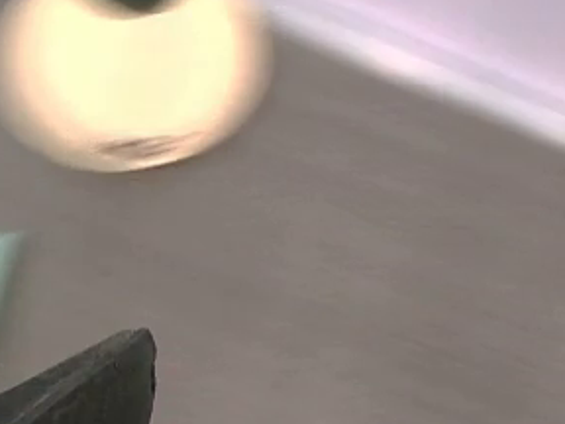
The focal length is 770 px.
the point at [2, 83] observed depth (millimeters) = 512
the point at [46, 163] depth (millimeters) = 496
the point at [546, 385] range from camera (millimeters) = 454
